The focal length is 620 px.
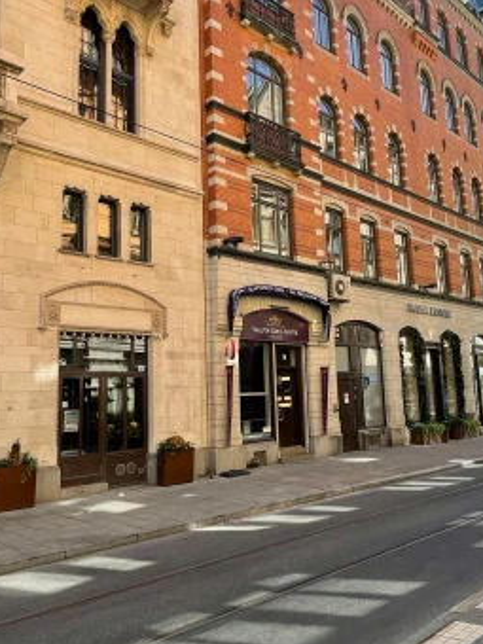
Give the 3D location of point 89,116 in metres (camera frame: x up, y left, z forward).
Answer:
(5.21, 3.77, 15.69)

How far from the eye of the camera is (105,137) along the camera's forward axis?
1563 cm

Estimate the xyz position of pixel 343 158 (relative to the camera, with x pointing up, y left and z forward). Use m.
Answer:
(6.32, -3.97, 23.42)

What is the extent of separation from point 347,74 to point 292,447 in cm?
1478

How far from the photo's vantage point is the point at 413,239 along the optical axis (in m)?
26.6

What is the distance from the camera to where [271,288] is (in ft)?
61.9

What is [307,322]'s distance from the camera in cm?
2028

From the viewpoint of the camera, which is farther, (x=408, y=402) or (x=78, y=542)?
(x=408, y=402)

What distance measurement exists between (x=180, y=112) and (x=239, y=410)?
28.4 ft

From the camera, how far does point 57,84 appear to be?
14.9 meters

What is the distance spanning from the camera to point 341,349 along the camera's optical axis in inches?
872

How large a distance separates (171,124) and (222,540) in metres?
11.7

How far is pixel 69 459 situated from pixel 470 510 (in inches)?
341

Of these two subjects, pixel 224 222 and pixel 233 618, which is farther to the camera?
pixel 224 222

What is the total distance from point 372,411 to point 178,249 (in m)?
10.4

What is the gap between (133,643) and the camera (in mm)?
5898

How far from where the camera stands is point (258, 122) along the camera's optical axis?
63.3ft

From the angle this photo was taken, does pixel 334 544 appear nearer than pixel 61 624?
No

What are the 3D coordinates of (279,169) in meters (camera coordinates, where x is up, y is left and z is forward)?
(5.03, -1.29, 20.11)

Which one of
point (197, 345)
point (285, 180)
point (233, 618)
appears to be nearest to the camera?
point (233, 618)

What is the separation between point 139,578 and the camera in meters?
8.08

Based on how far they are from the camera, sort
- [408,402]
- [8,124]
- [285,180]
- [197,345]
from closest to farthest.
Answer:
[8,124] → [197,345] → [285,180] → [408,402]

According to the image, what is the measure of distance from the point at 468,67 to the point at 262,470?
27.4 metres
